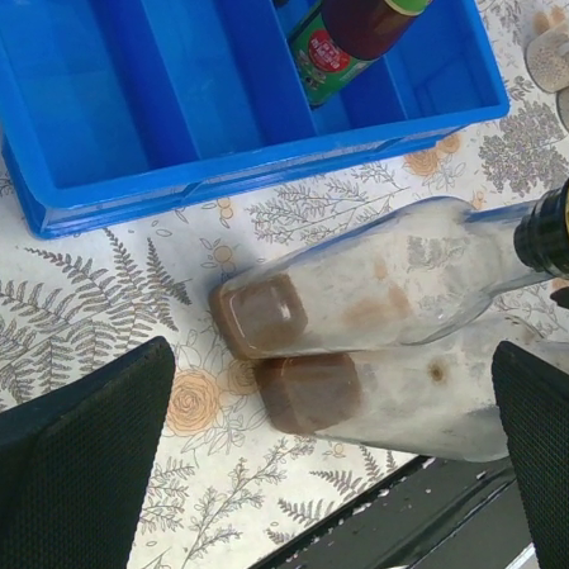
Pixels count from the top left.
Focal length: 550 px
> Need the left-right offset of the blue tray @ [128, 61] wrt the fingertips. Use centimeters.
13.1cm left.
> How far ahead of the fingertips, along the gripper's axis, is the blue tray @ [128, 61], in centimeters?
About 24.0cm.
